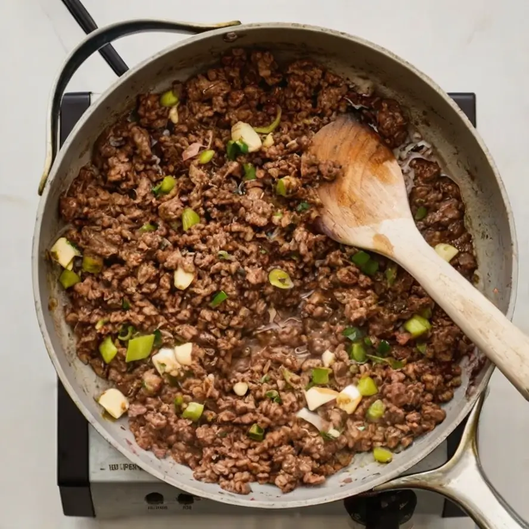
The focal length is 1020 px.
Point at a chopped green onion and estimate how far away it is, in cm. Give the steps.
Pixel: (386, 361)
Endpoints: (366, 355), (403, 366)
Apparent size = √((403 − 366)² + (366 − 355)²) = 39 px
Physical size ≈ 2.2 cm
Depth = focal length × physical size / apparent size = 1020 × 2.2 / 39 = 57.5 cm
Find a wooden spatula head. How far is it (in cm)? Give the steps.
Pixel: (358, 181)
Endpoints: (345, 114), (370, 246)
Apparent size = √((370 − 345)² + (246 − 114)²) = 134 px
Physical size ≈ 7.5 cm
Depth = focal length × physical size / apparent size = 1020 × 7.5 / 134 = 57.1 cm
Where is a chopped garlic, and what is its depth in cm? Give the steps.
Pixel: (319, 397)
Endpoints: (305, 400), (337, 392)
Apparent size = √((337 − 305)² + (400 − 392)²) = 33 px
Physical size ≈ 1.8 cm
Depth = focal length × physical size / apparent size = 1020 × 1.8 / 33 = 55.6 cm
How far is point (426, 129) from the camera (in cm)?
58.3
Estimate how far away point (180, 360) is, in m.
0.57
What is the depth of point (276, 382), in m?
0.57
